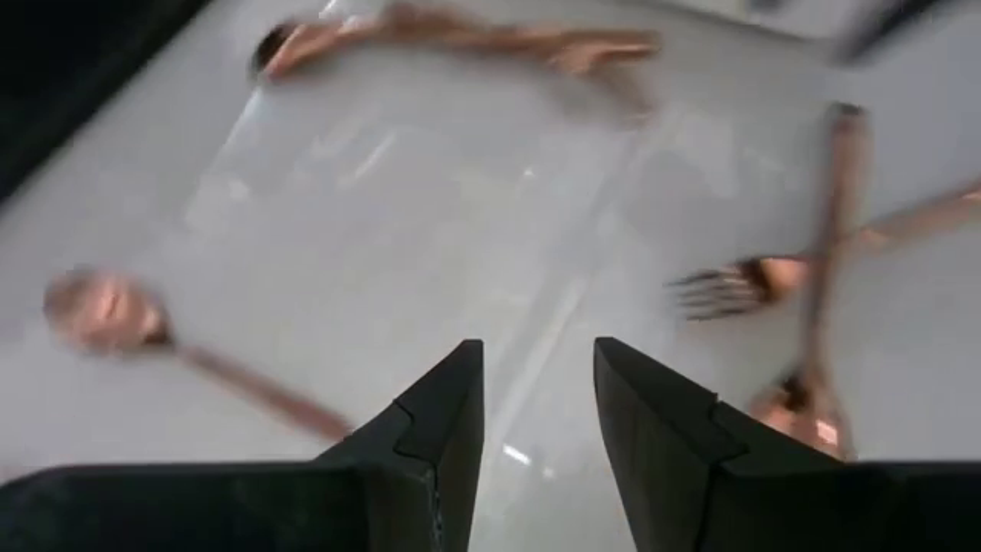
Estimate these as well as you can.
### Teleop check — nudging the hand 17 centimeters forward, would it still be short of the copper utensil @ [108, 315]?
No.

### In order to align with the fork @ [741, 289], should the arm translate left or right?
right

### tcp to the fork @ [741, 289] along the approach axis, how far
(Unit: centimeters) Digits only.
9.6

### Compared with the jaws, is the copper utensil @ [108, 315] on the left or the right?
left

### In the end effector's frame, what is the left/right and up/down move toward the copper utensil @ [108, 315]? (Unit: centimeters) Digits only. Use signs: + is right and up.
(-18.6, -3.5)

